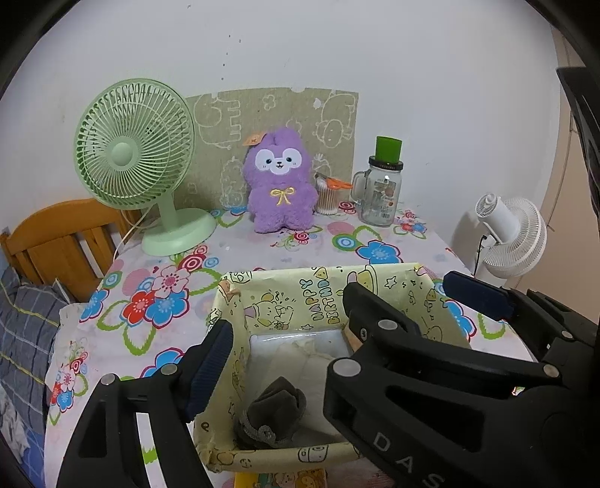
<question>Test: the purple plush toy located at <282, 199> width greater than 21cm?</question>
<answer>no</answer>
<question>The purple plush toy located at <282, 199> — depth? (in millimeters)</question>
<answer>It's roughly 416mm from the lens.</answer>
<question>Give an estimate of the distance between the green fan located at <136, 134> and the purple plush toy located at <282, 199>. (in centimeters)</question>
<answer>Approximately 28cm.</answer>
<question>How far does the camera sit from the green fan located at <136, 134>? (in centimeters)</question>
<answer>The camera is 22cm from the green fan located at <136, 134>.</answer>
